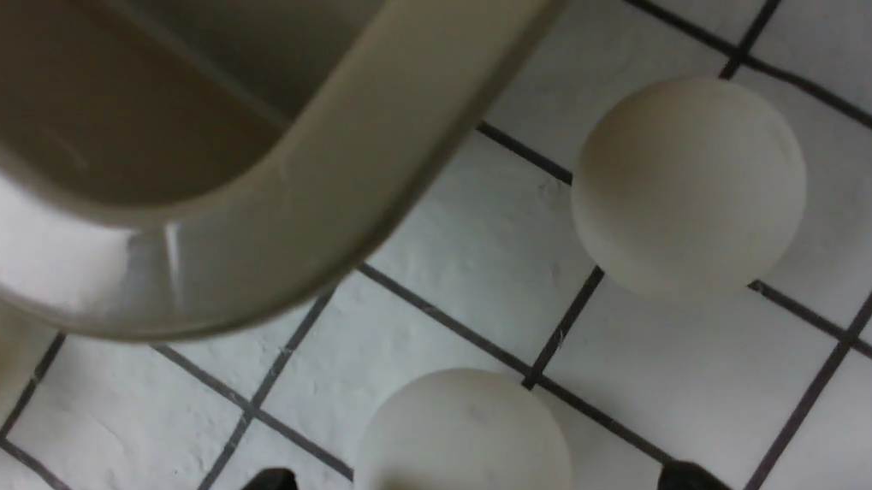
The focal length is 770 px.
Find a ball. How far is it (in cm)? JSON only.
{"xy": [689, 180], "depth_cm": 13.2}
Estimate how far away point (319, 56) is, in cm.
16.7
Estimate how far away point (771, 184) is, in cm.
13.3
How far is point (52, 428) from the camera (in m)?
0.17
